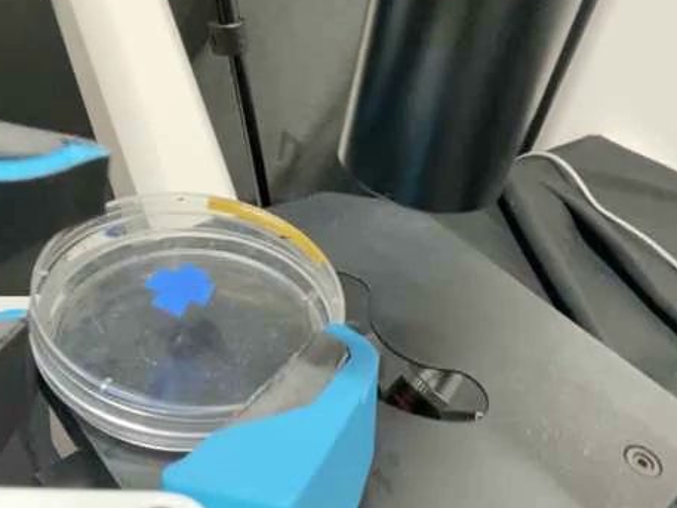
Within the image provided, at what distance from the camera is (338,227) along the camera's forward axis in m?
0.287

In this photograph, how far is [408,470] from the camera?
0.642 feet

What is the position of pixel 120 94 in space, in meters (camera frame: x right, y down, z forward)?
(-0.089, -0.065, 0.274)

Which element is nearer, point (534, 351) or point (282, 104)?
point (534, 351)

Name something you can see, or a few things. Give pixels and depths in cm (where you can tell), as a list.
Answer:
- stage [551,403]: 22.6 cm
- petri dish [188,351]

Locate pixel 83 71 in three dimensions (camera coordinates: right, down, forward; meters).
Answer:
(-0.106, -0.076, 0.282)

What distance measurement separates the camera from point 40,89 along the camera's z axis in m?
0.825

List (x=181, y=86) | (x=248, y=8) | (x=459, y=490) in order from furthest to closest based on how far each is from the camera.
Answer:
(x=248, y=8), (x=181, y=86), (x=459, y=490)

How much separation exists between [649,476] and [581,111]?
84.0 centimetres

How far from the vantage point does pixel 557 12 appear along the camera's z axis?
0.139 meters

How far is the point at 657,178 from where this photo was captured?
84.7 centimetres

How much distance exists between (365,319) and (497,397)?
0.186ft

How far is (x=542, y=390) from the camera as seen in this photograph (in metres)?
0.231

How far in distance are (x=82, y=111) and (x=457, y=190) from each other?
0.816 meters

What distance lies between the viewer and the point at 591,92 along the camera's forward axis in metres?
0.937

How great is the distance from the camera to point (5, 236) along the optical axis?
18.8 centimetres

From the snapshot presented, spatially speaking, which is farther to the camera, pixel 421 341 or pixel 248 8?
pixel 248 8
